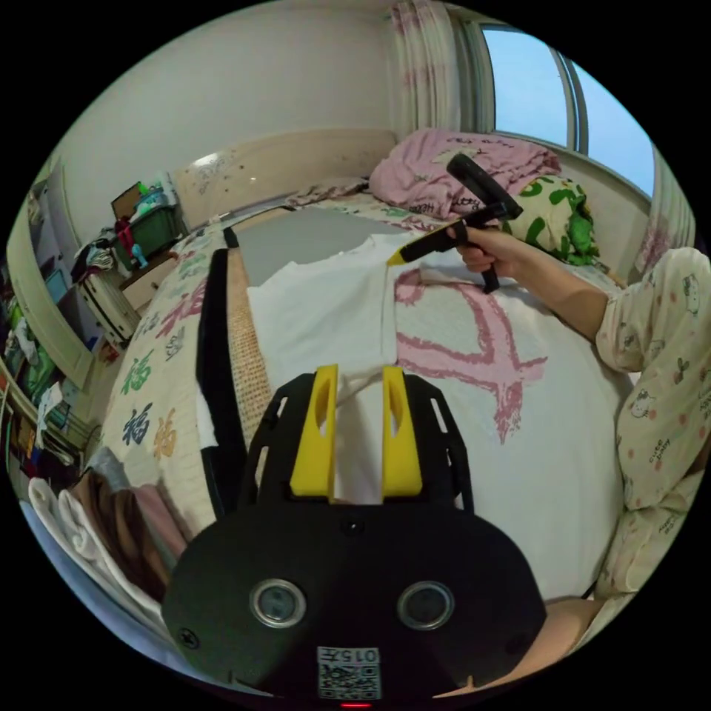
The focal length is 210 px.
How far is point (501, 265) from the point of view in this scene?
257mm

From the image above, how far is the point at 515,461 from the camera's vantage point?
5.97 inches

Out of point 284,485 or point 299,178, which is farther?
point 299,178

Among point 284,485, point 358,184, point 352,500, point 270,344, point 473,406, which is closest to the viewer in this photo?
point 284,485

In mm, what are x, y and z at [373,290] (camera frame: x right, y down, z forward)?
(25, -115, 321)

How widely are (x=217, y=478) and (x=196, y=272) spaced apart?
2.412ft

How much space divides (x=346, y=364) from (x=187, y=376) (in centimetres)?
23.8

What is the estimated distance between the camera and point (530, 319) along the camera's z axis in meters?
0.26

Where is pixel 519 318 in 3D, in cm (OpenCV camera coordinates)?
(25.5, -7.0, 26.6)

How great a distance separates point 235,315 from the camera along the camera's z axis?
32.7cm

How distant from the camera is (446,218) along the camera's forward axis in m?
0.62

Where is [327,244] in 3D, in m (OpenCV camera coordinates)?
(-0.079, -0.313, 0.495)

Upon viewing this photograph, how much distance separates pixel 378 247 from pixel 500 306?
0.29 m

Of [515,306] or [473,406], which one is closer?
[473,406]

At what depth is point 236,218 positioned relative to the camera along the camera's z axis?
1.15 m

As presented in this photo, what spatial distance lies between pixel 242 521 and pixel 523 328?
365mm

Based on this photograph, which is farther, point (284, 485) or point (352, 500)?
point (352, 500)

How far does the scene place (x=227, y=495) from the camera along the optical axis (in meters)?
0.15

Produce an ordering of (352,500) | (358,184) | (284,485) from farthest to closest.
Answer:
(358,184) → (352,500) → (284,485)

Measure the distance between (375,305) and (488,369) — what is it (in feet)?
0.58

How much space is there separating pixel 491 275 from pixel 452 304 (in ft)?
0.29

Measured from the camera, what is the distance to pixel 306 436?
78mm

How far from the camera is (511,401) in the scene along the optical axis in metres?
0.19
